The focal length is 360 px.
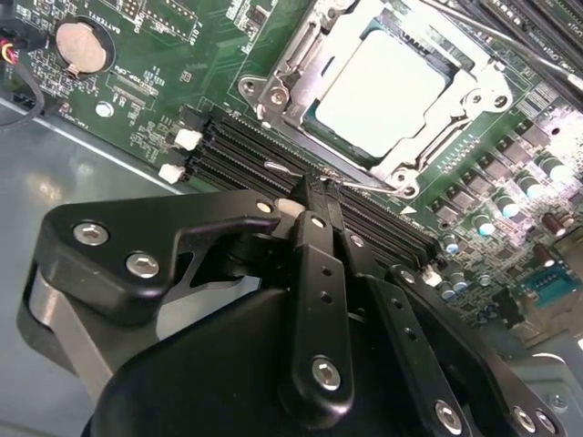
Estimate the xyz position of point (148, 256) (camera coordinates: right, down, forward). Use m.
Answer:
(-0.028, 0.008, 0.072)

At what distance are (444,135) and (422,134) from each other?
1.1 cm

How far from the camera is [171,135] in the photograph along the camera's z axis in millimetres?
173

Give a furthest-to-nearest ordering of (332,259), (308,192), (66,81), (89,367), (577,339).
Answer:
1. (577,339)
2. (66,81)
3. (308,192)
4. (332,259)
5. (89,367)

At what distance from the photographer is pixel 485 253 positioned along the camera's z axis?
0.677 ft

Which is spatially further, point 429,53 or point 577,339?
point 577,339

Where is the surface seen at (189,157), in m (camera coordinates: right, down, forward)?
(-0.046, -0.027, 0.165)

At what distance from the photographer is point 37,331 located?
7.6 centimetres

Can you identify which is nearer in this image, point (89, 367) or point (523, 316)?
point (89, 367)

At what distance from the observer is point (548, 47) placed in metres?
0.140

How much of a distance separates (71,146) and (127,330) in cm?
13.4

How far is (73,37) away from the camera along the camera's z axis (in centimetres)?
14.4

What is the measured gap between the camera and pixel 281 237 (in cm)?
11.1

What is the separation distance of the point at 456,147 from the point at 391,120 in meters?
0.038

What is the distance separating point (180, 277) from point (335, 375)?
0.048 m

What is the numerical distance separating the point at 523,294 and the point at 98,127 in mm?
256

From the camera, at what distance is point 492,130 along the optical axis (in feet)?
0.534

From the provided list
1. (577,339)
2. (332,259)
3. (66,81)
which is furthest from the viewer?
(577,339)

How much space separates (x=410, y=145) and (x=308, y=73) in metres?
0.056

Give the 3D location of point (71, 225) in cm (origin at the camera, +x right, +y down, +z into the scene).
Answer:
(-4.2, 0.2, 7.0)

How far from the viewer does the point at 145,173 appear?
181 mm

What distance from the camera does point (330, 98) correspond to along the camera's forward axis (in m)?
0.151

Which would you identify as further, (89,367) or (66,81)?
(66,81)
